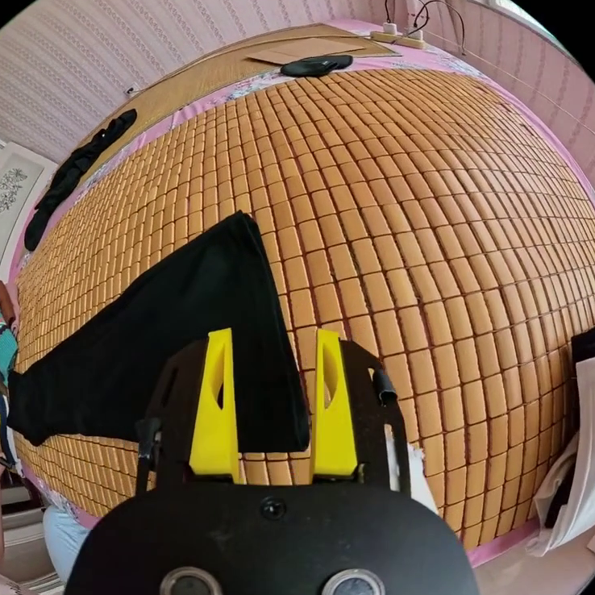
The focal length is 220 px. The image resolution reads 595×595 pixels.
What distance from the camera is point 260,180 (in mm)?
293

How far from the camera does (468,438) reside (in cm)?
15.1

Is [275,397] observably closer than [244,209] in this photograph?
Yes

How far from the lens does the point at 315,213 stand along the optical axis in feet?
0.846

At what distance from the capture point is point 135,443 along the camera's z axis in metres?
0.219

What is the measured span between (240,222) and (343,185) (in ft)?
0.443

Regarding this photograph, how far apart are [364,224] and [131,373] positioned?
1.153ft

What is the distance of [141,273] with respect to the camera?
0.294 metres

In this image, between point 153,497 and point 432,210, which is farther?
point 432,210

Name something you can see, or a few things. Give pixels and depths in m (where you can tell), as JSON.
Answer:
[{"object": "bamboo mat", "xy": [402, 202], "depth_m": 0.239}, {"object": "pink sheet", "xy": [499, 545]}, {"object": "black pants", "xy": [160, 339], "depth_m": 0.250}]

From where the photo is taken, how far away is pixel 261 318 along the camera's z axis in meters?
0.227

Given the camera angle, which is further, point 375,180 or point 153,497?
point 375,180

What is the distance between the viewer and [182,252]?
0.281m

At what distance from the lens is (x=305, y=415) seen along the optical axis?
0.189m

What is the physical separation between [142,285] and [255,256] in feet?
0.594

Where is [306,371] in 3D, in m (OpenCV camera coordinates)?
(0.009, 0.068, 0.202)

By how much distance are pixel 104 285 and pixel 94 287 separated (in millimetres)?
40

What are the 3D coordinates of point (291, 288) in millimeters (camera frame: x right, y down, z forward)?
(-6, -10, 232)
